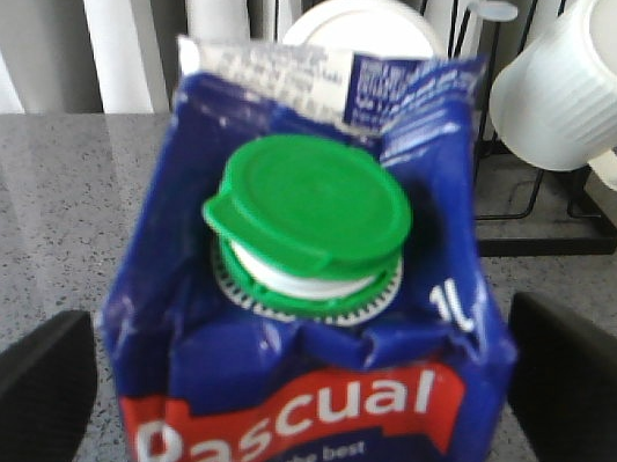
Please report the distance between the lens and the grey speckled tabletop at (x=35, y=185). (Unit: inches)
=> 16.6 in.
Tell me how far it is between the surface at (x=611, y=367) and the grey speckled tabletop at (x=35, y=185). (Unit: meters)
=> 0.419 m.
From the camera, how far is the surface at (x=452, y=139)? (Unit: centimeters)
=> 9.9 cm.
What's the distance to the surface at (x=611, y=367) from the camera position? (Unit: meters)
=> 0.085 m.
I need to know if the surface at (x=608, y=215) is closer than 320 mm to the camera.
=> No.
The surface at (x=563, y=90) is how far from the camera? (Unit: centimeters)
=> 28.7 cm.
